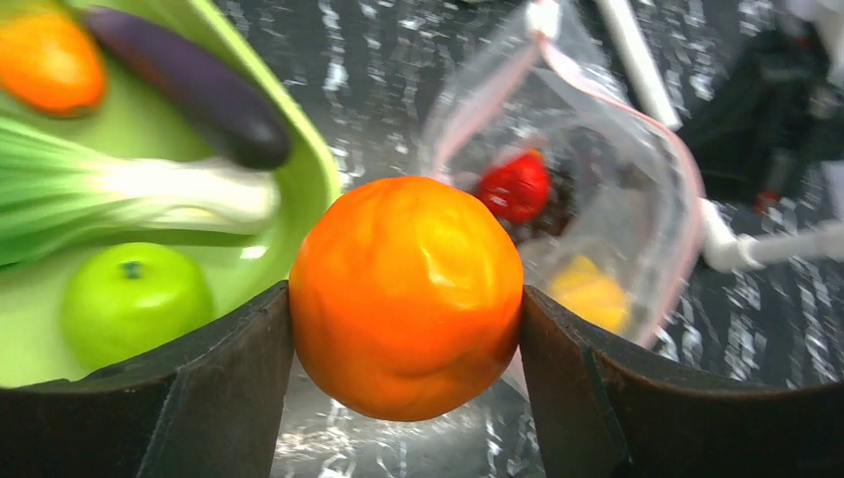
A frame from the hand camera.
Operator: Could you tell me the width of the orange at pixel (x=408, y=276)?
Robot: Roughly 6.7 centimeters.
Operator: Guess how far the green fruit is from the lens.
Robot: Roughly 22.1 centimeters.
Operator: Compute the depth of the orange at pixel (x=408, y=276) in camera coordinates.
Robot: Roughly 10.9 centimeters.
